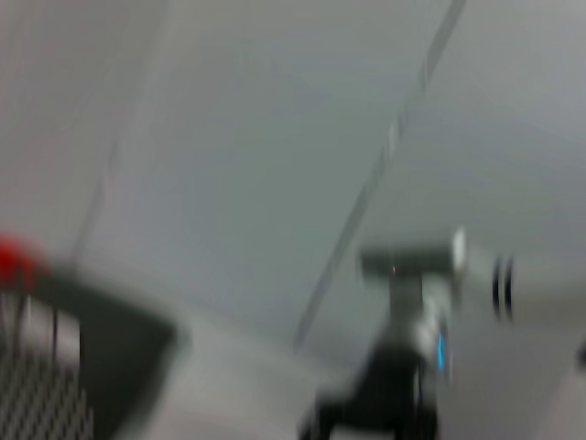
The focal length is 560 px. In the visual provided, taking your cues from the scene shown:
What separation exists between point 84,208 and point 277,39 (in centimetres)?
38.0

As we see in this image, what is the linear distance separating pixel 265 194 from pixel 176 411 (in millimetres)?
339

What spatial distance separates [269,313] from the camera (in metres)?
0.821

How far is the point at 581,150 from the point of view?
0.712 meters

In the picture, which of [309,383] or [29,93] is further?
[309,383]

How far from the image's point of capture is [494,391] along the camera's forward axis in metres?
0.801

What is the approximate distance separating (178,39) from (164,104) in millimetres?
91

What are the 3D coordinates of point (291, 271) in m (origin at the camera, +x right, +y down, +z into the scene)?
(0.006, 0.070, 0.805)

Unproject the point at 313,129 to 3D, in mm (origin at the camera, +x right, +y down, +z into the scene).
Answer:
(36, -130, 772)

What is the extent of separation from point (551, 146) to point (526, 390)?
34.3 cm

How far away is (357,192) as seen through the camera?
77.1cm

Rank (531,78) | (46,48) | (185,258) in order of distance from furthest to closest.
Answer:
1. (185,258)
2. (531,78)
3. (46,48)

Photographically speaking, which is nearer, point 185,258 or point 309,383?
point 309,383

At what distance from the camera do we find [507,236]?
74.3 centimetres

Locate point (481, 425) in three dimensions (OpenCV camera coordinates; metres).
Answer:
(0.280, 0.292, 0.812)

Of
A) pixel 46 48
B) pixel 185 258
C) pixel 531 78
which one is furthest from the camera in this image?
pixel 185 258

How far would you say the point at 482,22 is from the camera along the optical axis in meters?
0.713

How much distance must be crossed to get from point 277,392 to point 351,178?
301mm

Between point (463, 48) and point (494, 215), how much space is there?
22.1 centimetres

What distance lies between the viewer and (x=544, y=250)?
0.737 metres

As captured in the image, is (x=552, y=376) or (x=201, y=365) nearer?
(x=201, y=365)

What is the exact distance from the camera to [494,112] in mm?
724

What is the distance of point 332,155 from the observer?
2.530 ft
